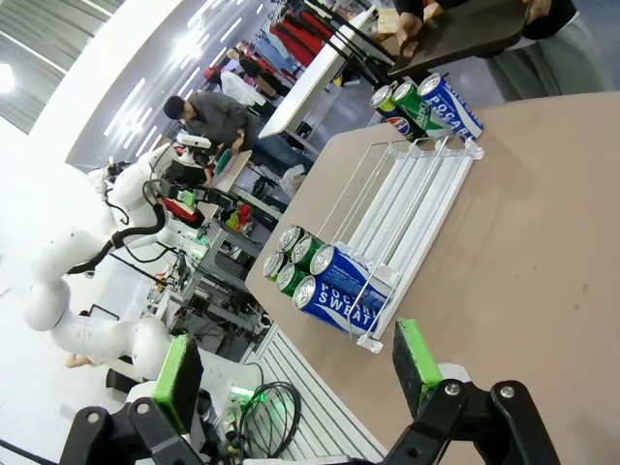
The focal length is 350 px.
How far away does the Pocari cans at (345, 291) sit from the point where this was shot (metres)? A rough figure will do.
About 0.50 m.

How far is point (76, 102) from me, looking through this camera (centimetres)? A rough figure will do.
Its depth is about 312 cm.

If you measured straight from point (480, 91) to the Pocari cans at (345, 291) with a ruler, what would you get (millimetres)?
The distance is about 2220 mm.

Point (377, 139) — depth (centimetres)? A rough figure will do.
Roughly 89 cm.

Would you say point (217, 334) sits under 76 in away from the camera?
no

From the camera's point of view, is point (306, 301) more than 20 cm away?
yes

